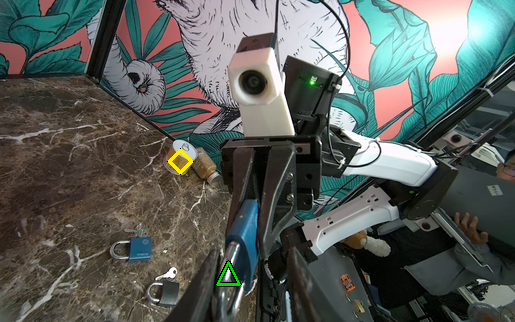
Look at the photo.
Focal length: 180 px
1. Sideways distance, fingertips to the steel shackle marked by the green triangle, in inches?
Left: 0.4 in.
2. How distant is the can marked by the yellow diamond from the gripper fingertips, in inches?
17.7 in.
